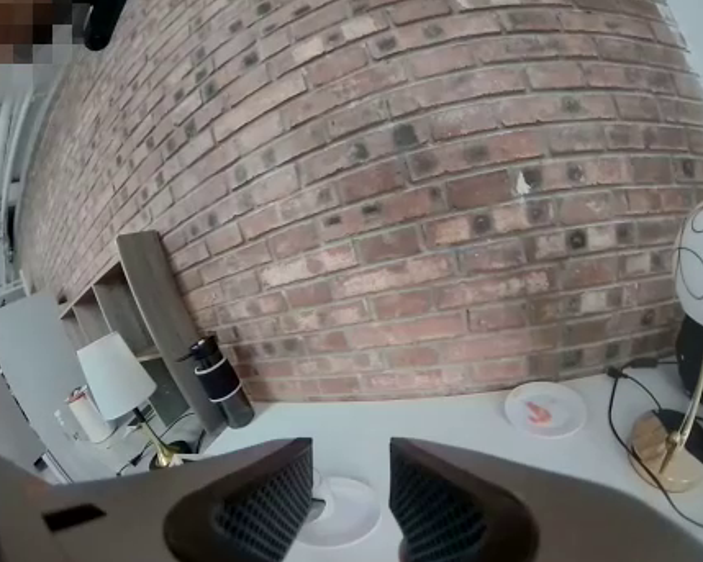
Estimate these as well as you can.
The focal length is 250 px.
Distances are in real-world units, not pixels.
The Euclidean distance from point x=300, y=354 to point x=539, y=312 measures 52.4 centimetres.
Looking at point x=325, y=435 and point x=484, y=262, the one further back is point x=325, y=435.
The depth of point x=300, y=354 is 57.4 centimetres.
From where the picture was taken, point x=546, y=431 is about 30.8 centimetres away.
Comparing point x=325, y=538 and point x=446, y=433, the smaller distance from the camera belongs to point x=325, y=538.
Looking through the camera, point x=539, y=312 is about 39.9 centimetres away.
